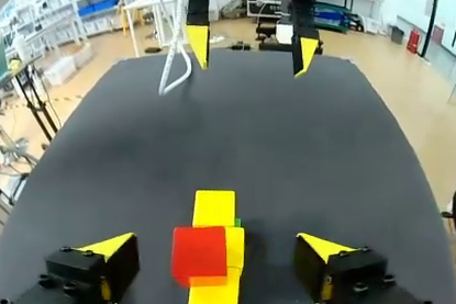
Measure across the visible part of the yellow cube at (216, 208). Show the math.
True size ≈ 2.9 cm
Edge pixels: (195, 208), (234, 208)
Size in pixels = 234 - 195 = 39 px
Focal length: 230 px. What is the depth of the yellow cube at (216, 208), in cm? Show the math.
Depth = focal length · true size / size in pixels = 230 · 2.9 / 39 = 17.1 cm
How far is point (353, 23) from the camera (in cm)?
324.3
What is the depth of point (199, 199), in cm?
17.5
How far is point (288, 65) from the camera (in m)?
0.51
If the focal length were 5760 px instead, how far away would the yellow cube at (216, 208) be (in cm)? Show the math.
Depth = focal length · true size / size in pixels = 5760 · 2.9 / 39 = 428.3 cm
